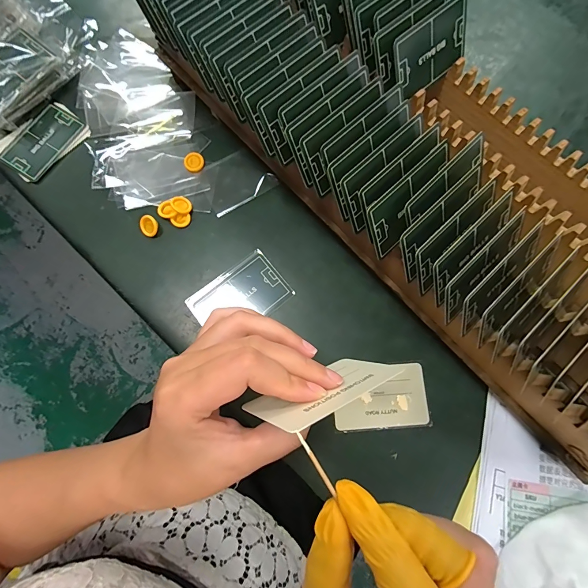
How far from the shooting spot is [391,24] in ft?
0.837

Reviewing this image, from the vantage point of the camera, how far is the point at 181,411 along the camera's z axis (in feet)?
0.508

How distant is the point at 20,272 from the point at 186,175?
110.9cm

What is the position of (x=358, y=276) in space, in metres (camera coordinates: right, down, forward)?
(0.063, -0.018, 0.318)

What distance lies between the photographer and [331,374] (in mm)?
183

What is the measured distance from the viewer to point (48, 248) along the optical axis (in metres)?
1.104

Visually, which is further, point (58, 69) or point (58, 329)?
point (58, 329)

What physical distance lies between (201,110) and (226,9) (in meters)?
0.105

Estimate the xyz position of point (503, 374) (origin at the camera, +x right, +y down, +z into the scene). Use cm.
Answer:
(18.0, 6.9, 27.9)

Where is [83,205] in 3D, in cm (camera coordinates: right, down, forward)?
(-21.5, -9.1, 33.0)

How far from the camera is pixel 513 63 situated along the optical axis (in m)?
0.370

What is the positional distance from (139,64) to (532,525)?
1.967ft

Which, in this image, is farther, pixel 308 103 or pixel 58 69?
pixel 58 69

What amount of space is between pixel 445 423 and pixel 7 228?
1.462 meters

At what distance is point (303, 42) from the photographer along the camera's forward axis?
25.2cm

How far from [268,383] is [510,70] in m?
0.446

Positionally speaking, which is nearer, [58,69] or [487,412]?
[487,412]

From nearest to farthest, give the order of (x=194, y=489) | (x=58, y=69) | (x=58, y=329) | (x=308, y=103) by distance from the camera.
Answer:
(x=194, y=489) < (x=308, y=103) < (x=58, y=69) < (x=58, y=329)

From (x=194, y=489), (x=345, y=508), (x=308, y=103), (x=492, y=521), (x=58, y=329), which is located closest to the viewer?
(x=345, y=508)

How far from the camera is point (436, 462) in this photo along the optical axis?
28.8 centimetres

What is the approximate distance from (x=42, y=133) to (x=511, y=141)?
0.471 m

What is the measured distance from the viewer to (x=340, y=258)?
1.059 feet

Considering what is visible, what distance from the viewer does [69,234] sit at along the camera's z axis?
0.326m
